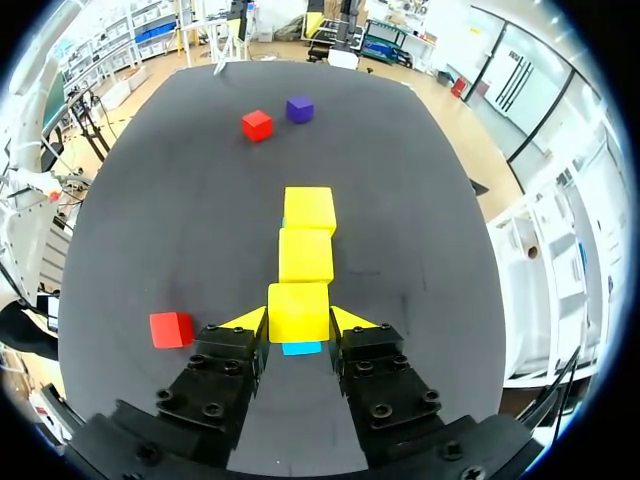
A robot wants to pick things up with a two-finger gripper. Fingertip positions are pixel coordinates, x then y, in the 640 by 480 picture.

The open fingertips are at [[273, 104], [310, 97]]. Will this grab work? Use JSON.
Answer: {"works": false, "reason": "misses"}

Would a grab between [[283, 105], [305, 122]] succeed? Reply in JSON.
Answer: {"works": true}

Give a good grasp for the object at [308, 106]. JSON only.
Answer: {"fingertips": [[279, 111], [319, 114]]}

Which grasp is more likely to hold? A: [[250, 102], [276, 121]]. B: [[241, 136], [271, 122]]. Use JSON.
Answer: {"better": "B", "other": "misses"}

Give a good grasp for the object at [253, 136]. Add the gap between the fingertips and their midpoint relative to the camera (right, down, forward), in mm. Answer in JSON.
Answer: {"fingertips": [[236, 140], [276, 120]], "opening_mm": 70, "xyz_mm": [-69, -145, 265]}

